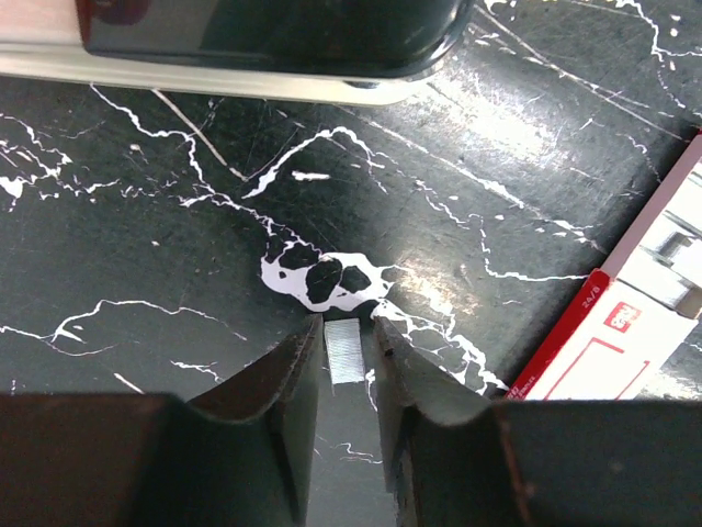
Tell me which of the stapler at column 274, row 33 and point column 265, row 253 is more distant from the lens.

point column 265, row 253

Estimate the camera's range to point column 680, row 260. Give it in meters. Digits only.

0.14

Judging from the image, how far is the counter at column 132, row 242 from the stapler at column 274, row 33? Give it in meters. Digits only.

0.10

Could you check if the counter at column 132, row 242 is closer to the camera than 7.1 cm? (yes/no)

no

